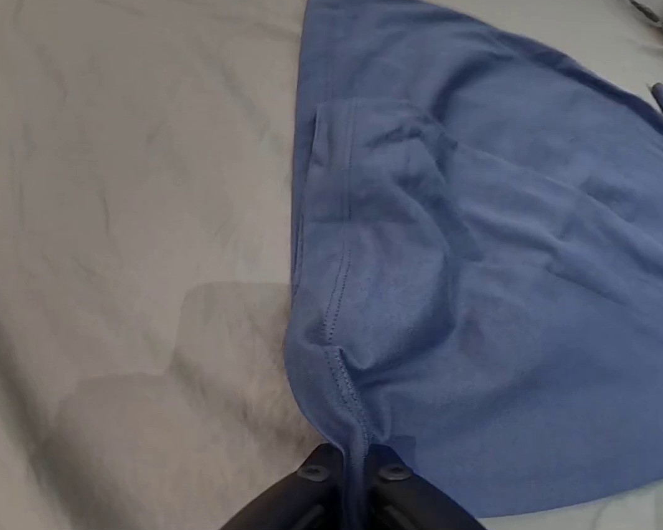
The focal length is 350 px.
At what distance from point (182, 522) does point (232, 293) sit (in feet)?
0.307

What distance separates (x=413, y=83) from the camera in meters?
0.191

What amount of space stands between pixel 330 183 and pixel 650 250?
0.215 m

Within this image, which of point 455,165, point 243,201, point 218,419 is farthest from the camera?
point 455,165

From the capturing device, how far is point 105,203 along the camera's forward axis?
14.0cm

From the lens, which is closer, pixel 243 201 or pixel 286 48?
pixel 243 201

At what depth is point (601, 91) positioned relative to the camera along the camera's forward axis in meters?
0.231

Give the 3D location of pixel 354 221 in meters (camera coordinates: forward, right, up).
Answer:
(0.151, 0.010, 0.019)

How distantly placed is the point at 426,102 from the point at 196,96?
0.127m

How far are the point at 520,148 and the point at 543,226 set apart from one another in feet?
0.178

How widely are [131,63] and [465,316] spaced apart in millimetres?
237

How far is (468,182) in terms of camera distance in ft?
0.580

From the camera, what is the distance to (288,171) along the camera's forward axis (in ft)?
0.525

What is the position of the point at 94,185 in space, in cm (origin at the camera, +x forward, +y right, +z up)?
(14.2, -11.2, 3.9)

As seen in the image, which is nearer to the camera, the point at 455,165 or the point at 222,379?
the point at 222,379

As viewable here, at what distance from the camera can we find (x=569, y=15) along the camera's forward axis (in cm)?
35.7

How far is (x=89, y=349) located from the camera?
0.384ft

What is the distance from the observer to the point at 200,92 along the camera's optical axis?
171 mm

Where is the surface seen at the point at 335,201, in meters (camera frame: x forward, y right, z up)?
(0.153, 0.001, 0.028)

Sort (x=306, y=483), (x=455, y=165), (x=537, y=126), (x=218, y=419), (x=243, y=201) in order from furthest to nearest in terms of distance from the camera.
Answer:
(x=537, y=126) → (x=455, y=165) → (x=243, y=201) → (x=218, y=419) → (x=306, y=483)

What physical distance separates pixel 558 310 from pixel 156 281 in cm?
18.9

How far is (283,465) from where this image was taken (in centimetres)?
11.7

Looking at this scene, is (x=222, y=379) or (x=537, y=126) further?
(x=537, y=126)
